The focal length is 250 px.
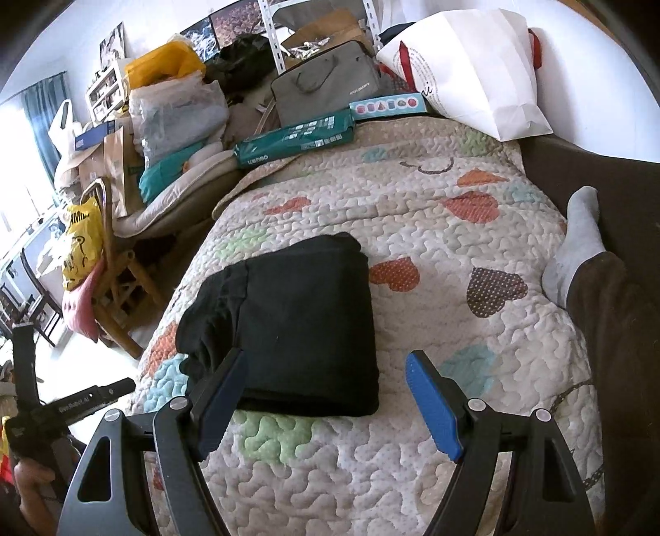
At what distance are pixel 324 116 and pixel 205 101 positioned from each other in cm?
50.3

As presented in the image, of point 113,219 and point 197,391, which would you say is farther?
point 113,219

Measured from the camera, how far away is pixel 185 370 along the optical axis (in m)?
0.20

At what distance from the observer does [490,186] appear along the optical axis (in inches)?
13.02

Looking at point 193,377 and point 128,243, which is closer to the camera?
point 193,377

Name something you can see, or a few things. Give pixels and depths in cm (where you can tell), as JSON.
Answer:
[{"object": "heart-patterned quilt", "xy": [433, 231], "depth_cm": 32.2}, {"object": "white paper bag", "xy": [474, 66]}, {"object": "grey bag", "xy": [326, 92], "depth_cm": 63.8}, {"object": "green box", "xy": [295, 139], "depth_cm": 54.5}]

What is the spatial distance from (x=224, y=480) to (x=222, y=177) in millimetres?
667

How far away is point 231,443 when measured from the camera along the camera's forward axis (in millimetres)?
179

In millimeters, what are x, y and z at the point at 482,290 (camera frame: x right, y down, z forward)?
(168, 6, 237)

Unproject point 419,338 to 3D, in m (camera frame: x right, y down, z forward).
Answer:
(0.087, 0.051, 0.224)

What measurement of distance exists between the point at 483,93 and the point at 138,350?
1.29 metres

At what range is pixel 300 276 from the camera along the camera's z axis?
0.762 feet

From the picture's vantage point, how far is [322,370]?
169mm

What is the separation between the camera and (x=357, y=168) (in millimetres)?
505

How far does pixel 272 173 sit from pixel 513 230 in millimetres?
547

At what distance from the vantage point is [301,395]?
0.533ft

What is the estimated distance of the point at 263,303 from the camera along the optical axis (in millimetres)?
228

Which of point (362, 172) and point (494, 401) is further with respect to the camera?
point (362, 172)
